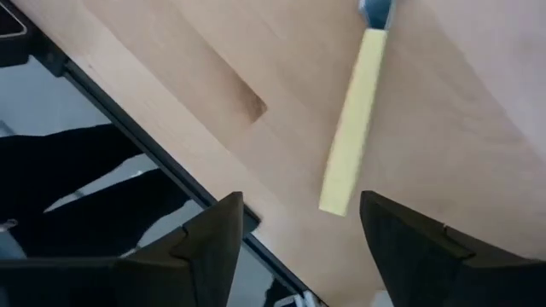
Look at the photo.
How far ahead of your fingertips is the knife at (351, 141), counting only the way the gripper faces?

5.4 centimeters

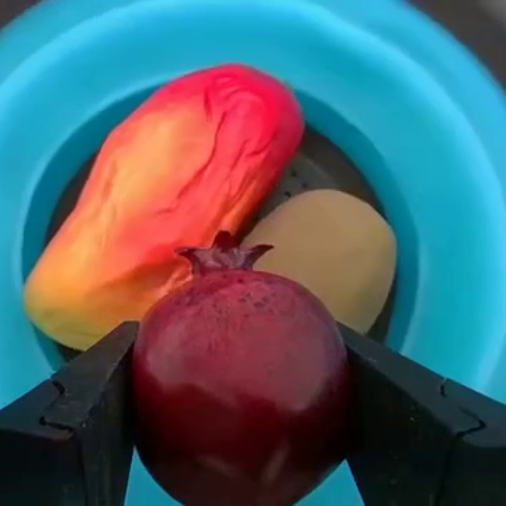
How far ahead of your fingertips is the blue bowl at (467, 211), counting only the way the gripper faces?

3.9 centimeters

